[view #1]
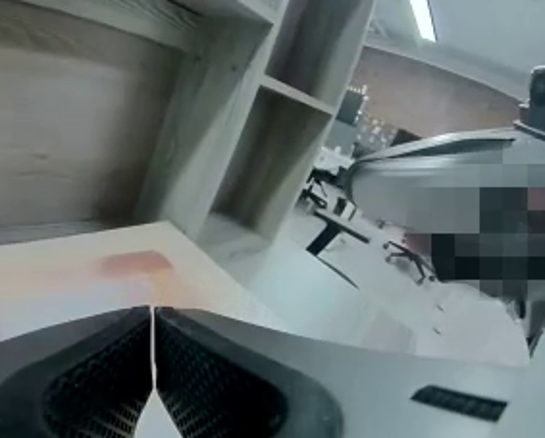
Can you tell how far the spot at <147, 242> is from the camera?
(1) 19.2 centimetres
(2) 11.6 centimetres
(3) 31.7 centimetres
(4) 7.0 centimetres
3
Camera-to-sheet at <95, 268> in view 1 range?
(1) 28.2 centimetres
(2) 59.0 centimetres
1
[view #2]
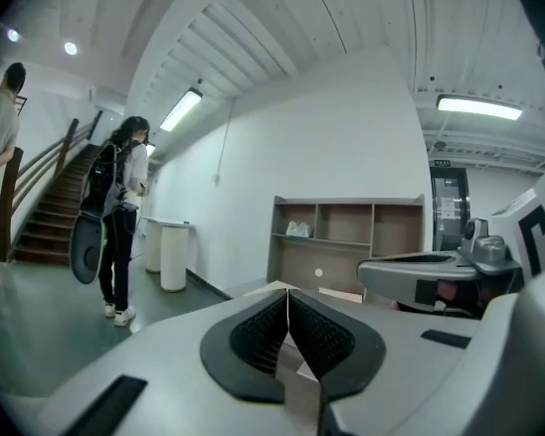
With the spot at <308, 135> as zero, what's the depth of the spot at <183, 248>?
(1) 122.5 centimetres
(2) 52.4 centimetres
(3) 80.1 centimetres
2
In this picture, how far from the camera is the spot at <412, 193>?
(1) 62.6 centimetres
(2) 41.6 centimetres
1
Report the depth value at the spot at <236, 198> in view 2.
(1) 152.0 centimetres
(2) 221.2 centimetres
1
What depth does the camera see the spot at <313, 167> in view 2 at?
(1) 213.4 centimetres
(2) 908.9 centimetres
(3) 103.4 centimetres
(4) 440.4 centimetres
3
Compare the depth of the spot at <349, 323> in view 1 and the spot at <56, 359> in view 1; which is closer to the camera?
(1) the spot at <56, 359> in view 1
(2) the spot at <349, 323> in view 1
1
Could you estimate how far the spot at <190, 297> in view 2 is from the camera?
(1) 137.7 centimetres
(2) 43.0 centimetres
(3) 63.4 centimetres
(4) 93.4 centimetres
1
